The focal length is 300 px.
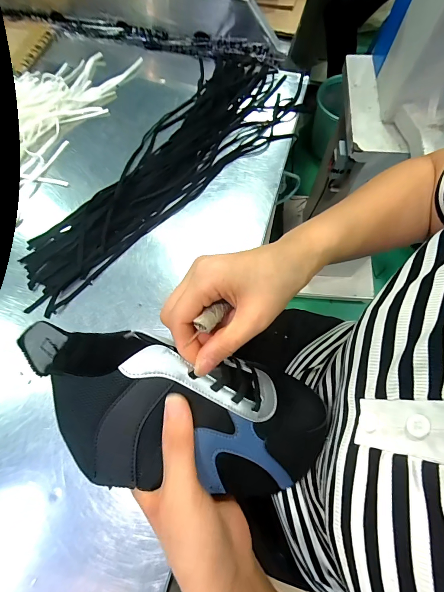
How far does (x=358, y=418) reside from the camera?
19.2 cm

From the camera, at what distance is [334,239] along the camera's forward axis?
24.4 cm

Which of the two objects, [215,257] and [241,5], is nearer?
[215,257]

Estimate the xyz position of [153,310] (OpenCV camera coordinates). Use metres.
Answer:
(-0.088, 0.018, 0.392)

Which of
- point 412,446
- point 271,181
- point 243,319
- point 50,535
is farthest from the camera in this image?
point 271,181

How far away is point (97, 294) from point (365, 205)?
0.330 meters

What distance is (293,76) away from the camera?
0.536 meters

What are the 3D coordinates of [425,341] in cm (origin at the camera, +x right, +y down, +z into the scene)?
(12.0, 2.7, 17.9)

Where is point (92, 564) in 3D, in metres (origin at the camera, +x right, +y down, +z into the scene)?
(-0.131, 0.272, 0.308)

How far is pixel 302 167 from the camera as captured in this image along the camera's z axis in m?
1.349

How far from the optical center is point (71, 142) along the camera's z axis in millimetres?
491

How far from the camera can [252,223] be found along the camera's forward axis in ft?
1.477

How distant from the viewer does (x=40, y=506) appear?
13.05 inches

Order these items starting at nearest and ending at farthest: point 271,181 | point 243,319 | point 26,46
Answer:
point 243,319
point 271,181
point 26,46

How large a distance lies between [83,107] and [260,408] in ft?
1.797

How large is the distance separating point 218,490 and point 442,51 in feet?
2.479

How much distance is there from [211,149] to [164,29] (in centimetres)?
29.8

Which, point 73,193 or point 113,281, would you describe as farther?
point 73,193

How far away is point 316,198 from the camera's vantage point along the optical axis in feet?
4.212

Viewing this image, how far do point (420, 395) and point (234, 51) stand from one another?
625 millimetres

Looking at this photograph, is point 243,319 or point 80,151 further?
point 80,151

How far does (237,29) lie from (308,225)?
46.8cm

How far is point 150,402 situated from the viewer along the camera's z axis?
21.7 centimetres
